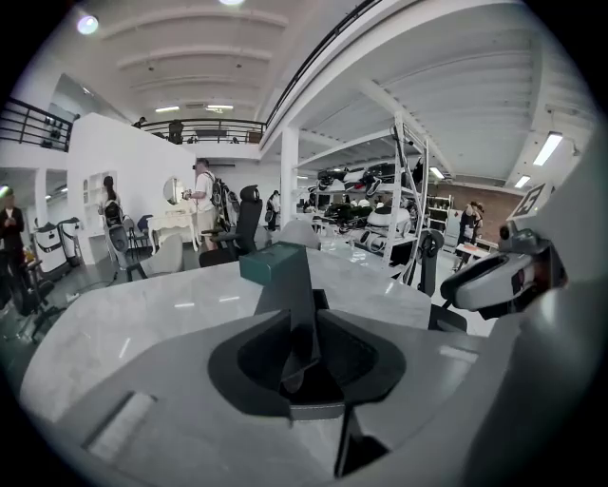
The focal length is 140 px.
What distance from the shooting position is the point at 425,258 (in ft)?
2.676

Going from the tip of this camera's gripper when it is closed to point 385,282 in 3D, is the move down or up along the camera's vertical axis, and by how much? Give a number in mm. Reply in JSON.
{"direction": "down", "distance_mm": 104}

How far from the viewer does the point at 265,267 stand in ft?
1.412

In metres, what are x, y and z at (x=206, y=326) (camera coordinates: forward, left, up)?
(0.266, 0.224, -0.200)

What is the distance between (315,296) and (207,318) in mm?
273

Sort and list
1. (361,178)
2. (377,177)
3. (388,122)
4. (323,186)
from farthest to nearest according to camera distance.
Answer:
(388,122) > (323,186) > (361,178) > (377,177)

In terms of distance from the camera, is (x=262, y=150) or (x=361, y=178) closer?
(x=361, y=178)

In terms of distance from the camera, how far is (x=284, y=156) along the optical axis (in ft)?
8.053

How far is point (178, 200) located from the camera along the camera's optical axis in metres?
2.516

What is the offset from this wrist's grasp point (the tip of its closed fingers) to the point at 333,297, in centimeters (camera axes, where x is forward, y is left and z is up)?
(29.8, -8.3, -11.6)

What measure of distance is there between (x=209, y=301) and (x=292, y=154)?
273.7cm

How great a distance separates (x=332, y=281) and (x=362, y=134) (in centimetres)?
372.6

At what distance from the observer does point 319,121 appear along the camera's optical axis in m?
2.413

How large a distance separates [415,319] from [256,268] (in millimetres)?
491

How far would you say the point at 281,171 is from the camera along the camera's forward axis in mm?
2591

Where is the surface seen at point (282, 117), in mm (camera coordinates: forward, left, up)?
(2341, 414, 2467)

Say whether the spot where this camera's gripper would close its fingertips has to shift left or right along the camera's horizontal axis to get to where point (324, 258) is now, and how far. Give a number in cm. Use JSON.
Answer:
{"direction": "right", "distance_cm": 9.7}

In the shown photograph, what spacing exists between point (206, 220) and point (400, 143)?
8.265 feet

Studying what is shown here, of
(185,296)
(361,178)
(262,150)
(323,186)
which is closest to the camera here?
(185,296)

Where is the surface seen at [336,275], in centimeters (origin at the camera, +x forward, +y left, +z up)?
(53.9, -12.9, -13.5)

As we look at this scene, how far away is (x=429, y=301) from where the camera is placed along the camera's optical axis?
35.3cm

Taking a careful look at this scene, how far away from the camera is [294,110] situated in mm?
1873

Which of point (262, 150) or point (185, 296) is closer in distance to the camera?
point (185, 296)

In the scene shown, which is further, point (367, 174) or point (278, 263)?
point (367, 174)

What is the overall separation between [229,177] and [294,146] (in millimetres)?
3505

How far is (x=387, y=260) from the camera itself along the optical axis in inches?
40.95

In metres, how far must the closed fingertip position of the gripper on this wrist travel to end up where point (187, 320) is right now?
0.365
